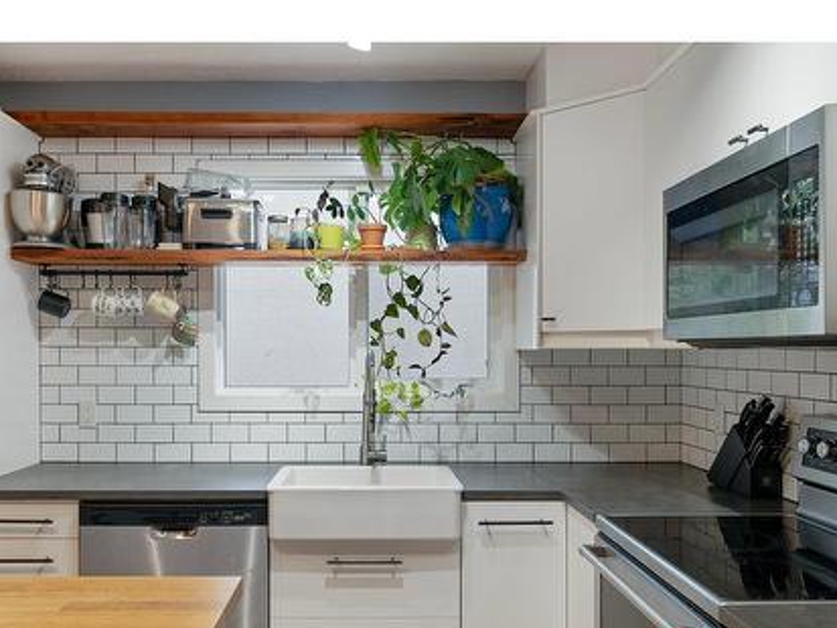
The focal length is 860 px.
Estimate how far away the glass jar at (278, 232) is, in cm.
314.8
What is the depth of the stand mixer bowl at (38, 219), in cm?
295.1
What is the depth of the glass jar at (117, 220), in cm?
305.5
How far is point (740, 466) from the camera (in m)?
2.542
